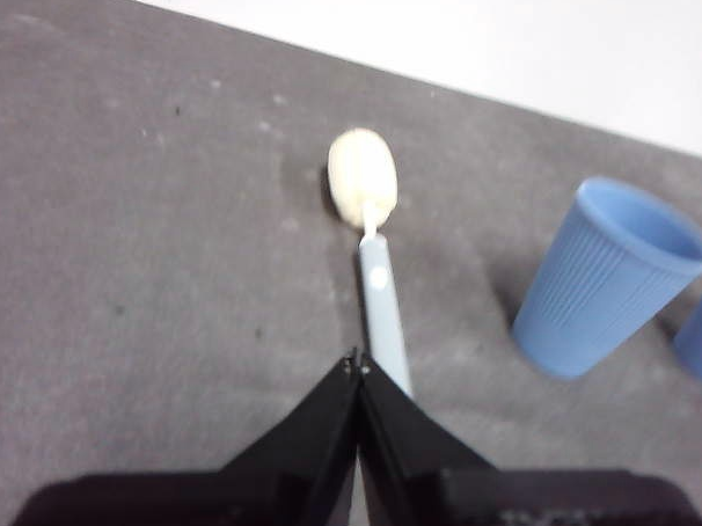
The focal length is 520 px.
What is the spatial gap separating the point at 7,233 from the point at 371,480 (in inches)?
10.81

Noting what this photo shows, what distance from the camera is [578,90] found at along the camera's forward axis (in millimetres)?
771

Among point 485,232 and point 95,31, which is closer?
point 485,232

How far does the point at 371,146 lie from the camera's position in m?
0.400

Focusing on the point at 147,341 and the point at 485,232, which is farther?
the point at 485,232

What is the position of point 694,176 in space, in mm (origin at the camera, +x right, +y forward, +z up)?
(533, 815, 134)

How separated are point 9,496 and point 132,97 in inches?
13.76

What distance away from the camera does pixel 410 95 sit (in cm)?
68.9

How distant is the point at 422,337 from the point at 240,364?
119 mm

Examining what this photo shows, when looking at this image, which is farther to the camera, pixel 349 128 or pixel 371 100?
pixel 371 100

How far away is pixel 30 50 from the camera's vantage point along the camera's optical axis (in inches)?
18.13

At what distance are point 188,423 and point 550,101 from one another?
2.375 ft

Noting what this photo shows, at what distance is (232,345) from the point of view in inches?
11.00

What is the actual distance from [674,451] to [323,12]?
0.594 m

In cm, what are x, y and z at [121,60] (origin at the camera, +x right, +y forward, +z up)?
(-21.6, 50.0, 19.0)

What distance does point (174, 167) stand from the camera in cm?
39.3

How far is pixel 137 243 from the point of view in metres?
0.317

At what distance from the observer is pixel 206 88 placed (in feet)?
1.689

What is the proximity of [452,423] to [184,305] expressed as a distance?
0.160 meters

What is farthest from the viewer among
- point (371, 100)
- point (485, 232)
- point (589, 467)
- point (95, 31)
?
point (371, 100)

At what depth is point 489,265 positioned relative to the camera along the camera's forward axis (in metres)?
0.427

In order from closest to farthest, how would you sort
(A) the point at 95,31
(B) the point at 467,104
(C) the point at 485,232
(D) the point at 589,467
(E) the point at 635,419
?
(D) the point at 589,467 < (E) the point at 635,419 < (C) the point at 485,232 < (A) the point at 95,31 < (B) the point at 467,104

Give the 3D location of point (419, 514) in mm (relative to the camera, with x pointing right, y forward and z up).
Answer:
(9, 66, -31)
